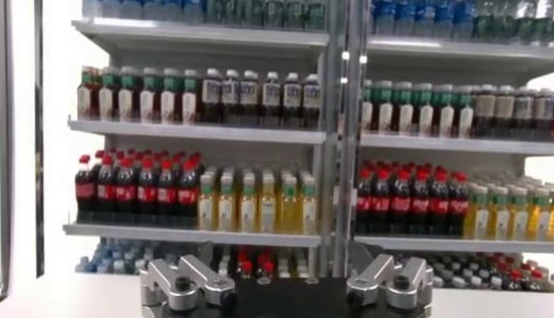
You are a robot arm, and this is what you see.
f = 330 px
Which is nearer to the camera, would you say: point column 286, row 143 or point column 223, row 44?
point column 223, row 44
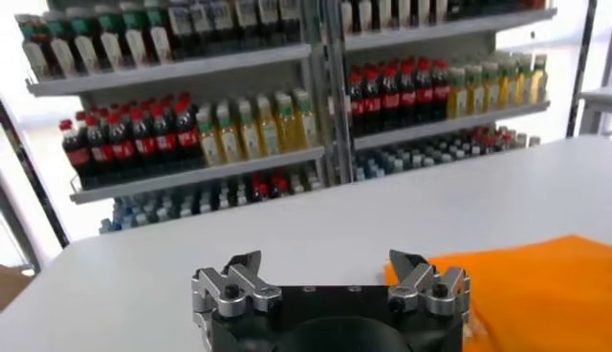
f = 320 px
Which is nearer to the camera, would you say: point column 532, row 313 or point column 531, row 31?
point column 532, row 313
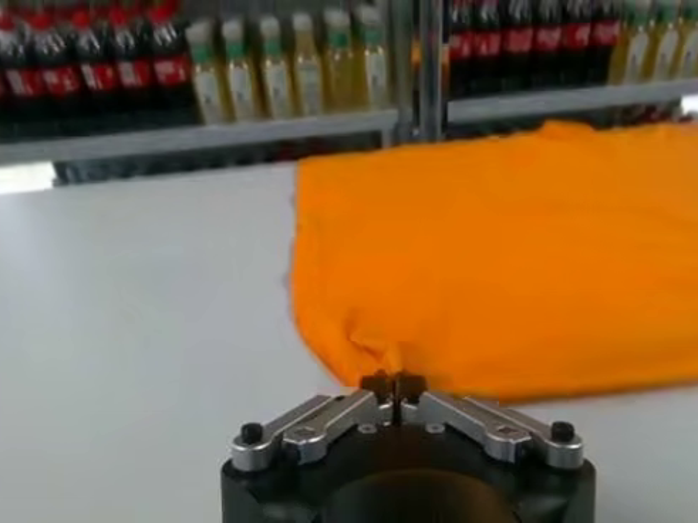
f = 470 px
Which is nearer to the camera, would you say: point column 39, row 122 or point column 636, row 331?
point column 636, row 331
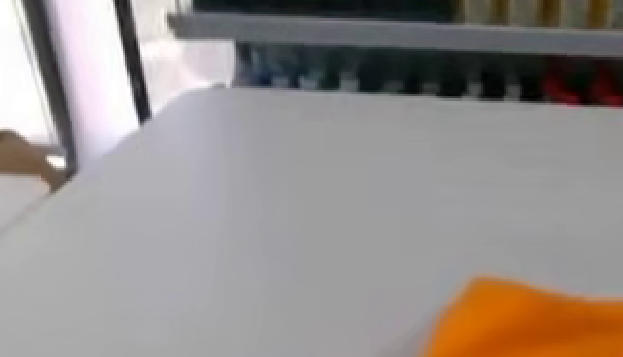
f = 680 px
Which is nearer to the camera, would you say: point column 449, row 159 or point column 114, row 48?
point column 449, row 159
